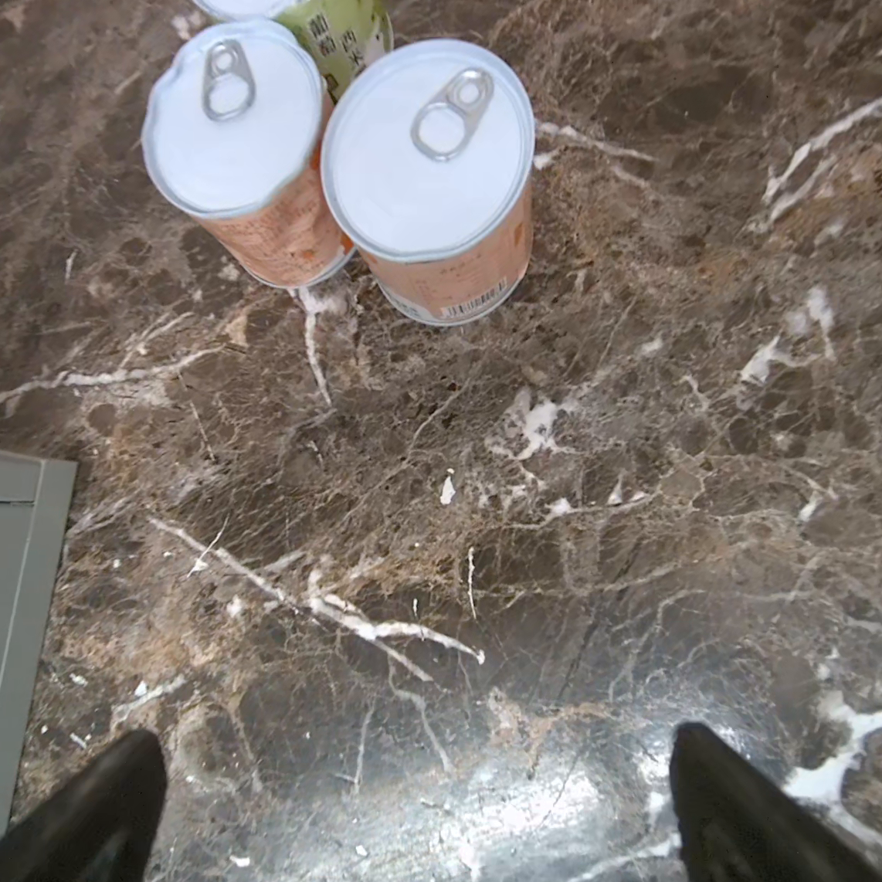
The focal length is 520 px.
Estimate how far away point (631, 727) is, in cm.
20.6
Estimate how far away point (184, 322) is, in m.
0.265
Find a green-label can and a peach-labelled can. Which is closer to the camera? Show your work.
Green-label can: at (352, 40), depth ≈ 22.5 cm
Peach-labelled can: at (239, 104), depth ≈ 19.9 cm
Depths: 19.9 < 22.5
Answer: peach-labelled can
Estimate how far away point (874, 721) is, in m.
0.189
